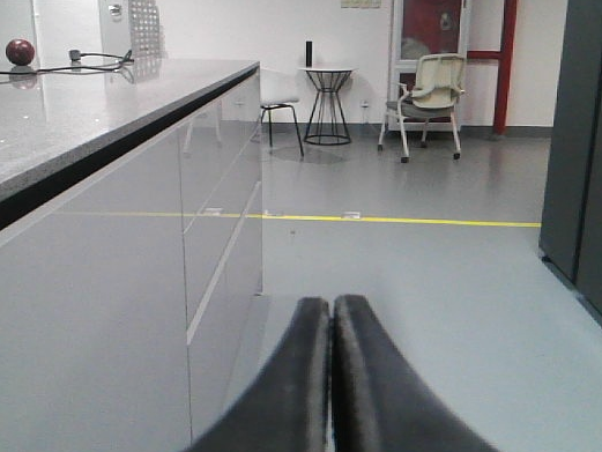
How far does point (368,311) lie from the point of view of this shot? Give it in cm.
about 11 centimetres

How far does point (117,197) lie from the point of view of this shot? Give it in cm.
about 69 centimetres

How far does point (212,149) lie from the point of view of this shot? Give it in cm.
about 121 centimetres

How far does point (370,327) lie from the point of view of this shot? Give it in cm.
about 10 centimetres

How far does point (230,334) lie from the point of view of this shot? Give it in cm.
about 155 centimetres

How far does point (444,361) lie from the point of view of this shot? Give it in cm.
about 189 centimetres

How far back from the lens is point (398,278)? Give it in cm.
about 248 centimetres

